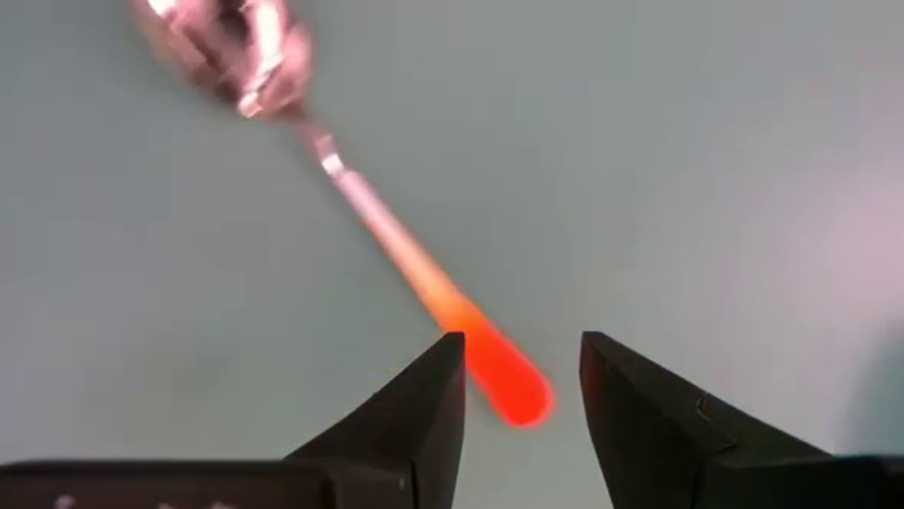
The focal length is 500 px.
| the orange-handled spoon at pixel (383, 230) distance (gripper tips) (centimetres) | 7 |
